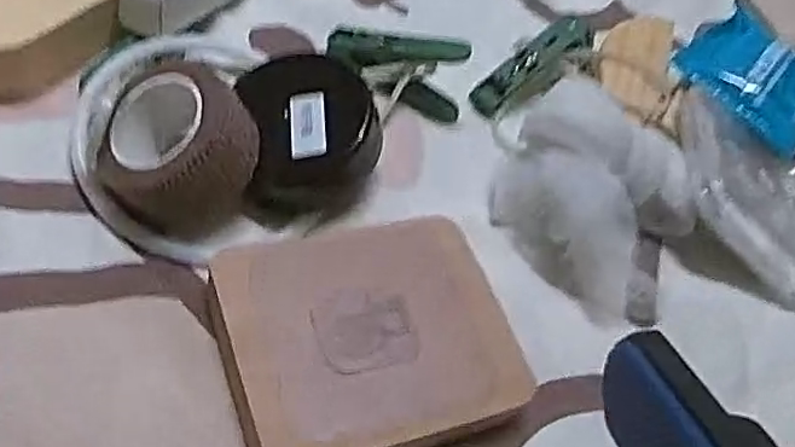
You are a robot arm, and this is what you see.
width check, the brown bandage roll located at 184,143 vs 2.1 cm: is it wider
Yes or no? Yes
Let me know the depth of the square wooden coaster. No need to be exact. About 18 cm
